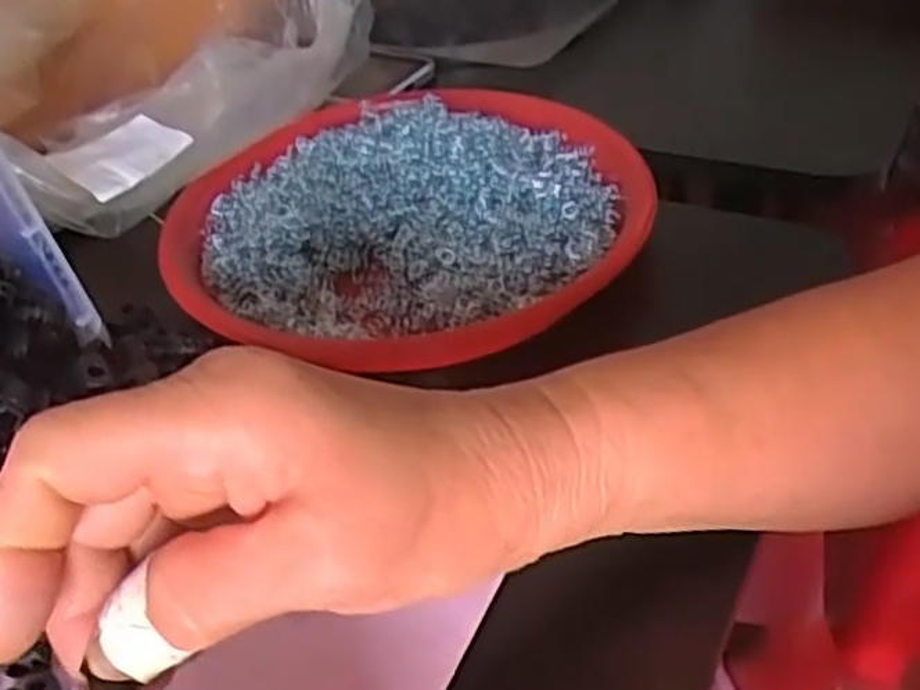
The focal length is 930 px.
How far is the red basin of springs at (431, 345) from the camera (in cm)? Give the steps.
Opposite edges: (157, 267), (658, 198)
Physical size ≈ 25.0 cm
Apparent size = √((658 - 157)² + (267 - 198)²) = 506 px
Depth = focal length · physical size / apparent size = 930 · 25.0 / 506 = 45.9 cm
